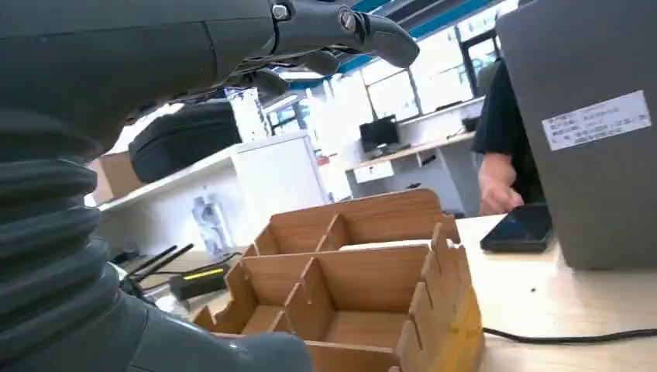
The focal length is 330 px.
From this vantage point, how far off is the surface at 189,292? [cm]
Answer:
58.6
